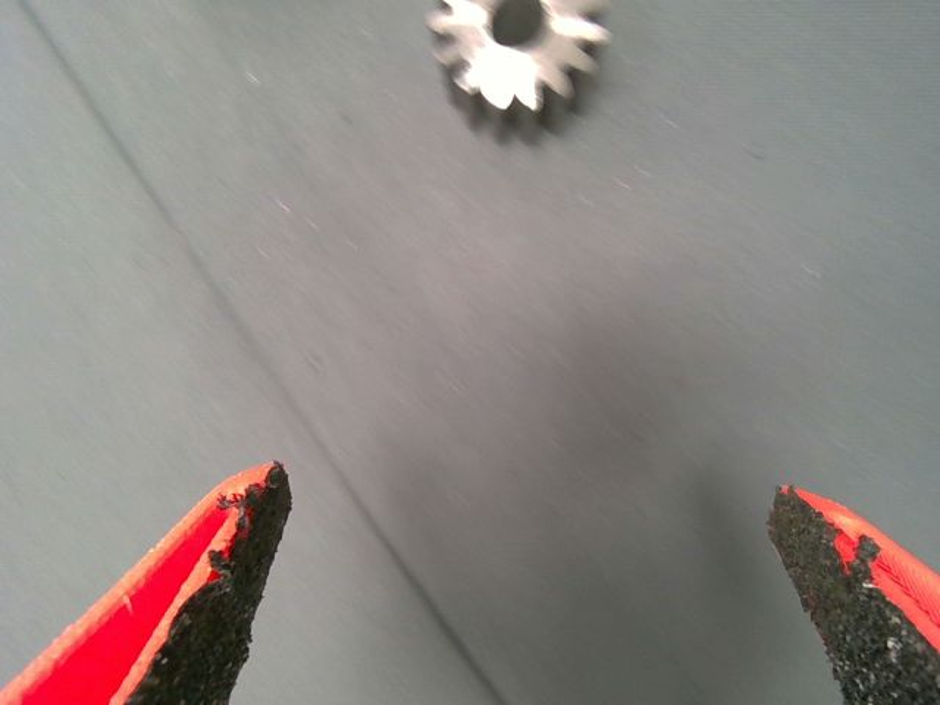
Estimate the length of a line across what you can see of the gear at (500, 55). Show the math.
Physical size ≈ 3.8 cm
Edge pixels: (436, 55), (591, 55)
Size in pixels = 591 - 436 = 155 px
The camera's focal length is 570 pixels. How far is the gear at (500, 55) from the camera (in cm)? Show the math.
Depth = focal length × physical size / size in pixels = 570 × 3.8 / 155 = 14.0 cm
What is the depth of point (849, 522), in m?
0.08
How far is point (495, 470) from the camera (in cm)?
15.8
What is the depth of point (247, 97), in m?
0.16
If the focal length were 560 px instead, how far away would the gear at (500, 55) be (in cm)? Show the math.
Depth = focal length × physical size / size in pixels = 560 × 3.8 / 155 = 13.7 cm
